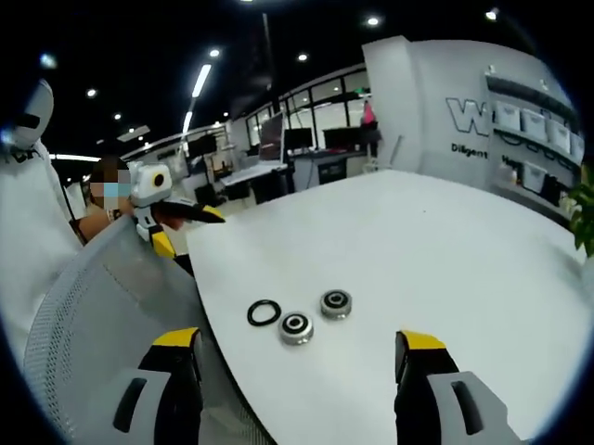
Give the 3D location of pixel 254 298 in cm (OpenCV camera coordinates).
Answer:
(-6.8, 9.5, 28.2)

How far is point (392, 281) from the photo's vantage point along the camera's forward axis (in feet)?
0.899

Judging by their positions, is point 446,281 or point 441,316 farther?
point 446,281

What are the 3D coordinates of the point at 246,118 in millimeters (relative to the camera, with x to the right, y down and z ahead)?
(-1482, -3314, 4632)

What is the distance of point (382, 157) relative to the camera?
219.0cm

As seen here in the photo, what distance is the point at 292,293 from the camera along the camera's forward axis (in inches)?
11.21

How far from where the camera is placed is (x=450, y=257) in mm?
292

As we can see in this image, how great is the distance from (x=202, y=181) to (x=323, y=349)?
152.90 inches

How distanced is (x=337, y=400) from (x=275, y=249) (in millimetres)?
310

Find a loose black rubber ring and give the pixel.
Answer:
(264, 312)

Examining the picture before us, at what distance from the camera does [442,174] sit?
3.069 feet

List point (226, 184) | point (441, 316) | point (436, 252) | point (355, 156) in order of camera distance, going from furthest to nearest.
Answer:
1. point (355, 156)
2. point (226, 184)
3. point (436, 252)
4. point (441, 316)

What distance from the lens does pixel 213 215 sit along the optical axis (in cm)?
32.8

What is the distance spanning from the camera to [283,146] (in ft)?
2.338

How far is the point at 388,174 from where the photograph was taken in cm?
96.2

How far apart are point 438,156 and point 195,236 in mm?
1342

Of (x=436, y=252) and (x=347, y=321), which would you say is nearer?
(x=347, y=321)

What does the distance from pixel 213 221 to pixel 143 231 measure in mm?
134
